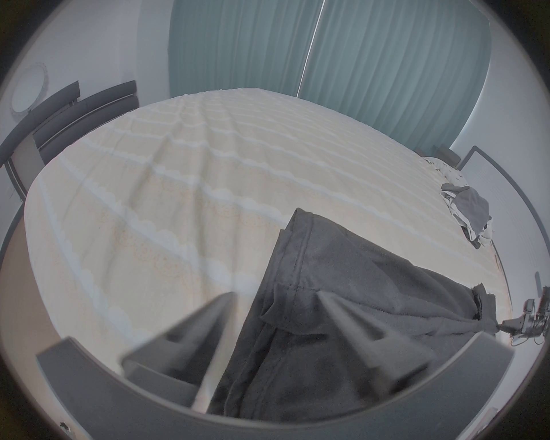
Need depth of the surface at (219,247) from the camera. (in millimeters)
Roughly 117 millimeters
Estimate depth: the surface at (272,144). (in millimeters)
Roughly 256 millimeters
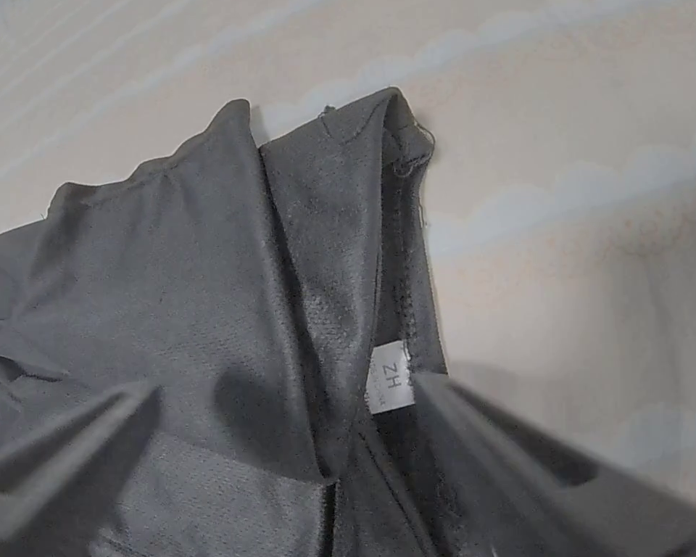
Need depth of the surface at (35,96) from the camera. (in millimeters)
Roughly 273 millimeters
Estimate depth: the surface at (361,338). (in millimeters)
Roughly 113 millimeters
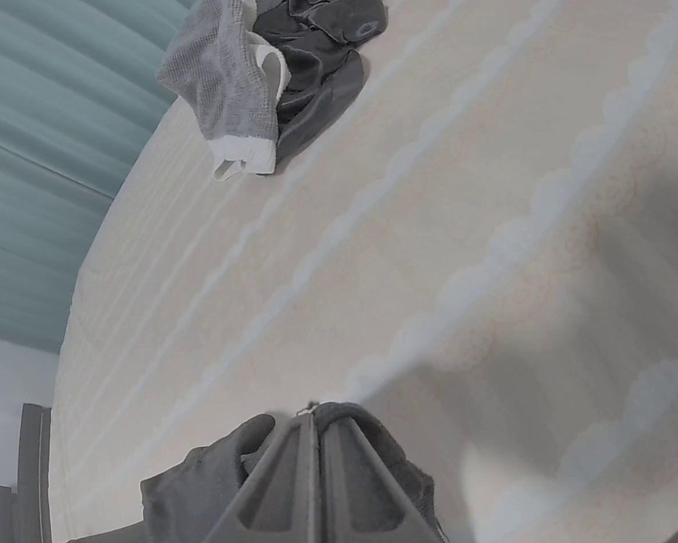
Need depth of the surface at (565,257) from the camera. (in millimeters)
Roughly 100 millimeters
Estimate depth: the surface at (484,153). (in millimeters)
Roughly 133 millimeters
